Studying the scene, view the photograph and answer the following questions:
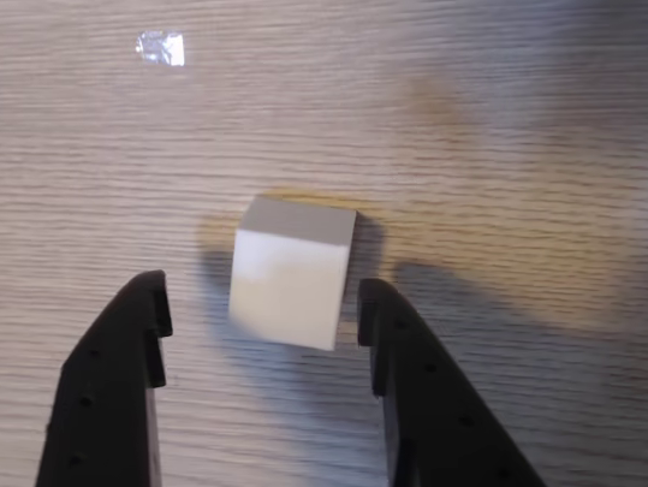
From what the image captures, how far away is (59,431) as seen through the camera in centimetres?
7.2

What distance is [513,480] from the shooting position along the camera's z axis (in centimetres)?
6.8

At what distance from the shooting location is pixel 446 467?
0.072 m

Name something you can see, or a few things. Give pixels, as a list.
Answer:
- block (287,285)
- small shiny scrap (161,48)

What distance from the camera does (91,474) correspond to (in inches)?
2.60

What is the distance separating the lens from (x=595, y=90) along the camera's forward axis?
13.3cm

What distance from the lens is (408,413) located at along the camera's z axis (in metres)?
0.081

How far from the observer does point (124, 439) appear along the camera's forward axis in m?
0.073

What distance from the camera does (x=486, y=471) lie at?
7.0 centimetres
